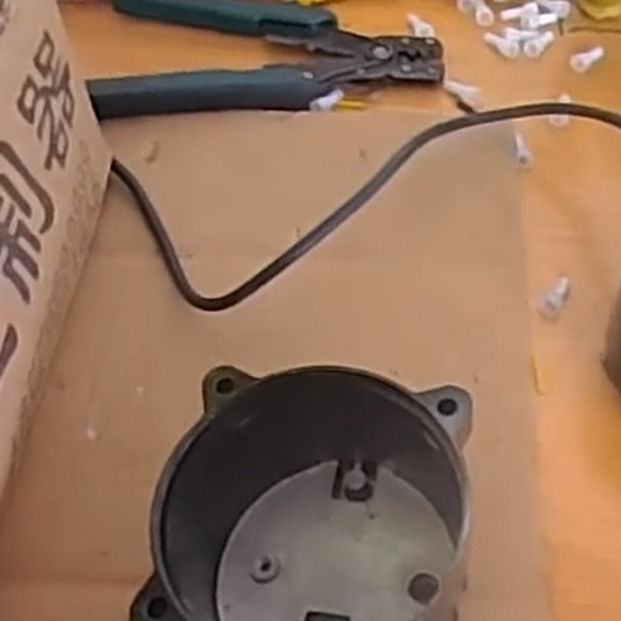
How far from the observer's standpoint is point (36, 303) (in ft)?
1.17

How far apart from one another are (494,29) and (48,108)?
267mm

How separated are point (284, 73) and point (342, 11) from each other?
0.220 feet

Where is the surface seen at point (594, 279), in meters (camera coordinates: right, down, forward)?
(0.126, -0.014, 0.444)

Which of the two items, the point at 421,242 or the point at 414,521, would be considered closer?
the point at 414,521

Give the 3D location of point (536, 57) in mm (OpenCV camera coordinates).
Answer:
(120, -135, 525)

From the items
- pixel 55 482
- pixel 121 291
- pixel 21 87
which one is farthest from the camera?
pixel 121 291

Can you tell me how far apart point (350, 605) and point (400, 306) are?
133 millimetres

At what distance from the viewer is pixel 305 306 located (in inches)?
17.07

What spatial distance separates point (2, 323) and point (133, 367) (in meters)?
0.09

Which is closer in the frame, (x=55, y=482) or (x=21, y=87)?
(x=21, y=87)

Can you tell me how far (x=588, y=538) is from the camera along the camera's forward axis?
14.48 inches

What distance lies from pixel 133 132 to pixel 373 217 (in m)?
0.13

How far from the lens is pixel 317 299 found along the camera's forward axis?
1.428 ft

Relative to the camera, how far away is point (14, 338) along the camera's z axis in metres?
0.34

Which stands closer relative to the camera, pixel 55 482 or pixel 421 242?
pixel 55 482

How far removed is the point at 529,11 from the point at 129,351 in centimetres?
29.3

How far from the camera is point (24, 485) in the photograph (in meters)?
0.39

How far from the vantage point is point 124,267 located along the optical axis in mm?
443

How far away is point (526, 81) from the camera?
513 mm

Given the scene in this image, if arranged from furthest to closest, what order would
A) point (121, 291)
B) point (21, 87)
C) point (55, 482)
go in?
point (121, 291), point (55, 482), point (21, 87)

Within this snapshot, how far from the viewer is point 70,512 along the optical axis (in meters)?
0.39

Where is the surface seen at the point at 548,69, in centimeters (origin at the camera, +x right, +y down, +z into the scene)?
(12.5, -12.7, 51.8)
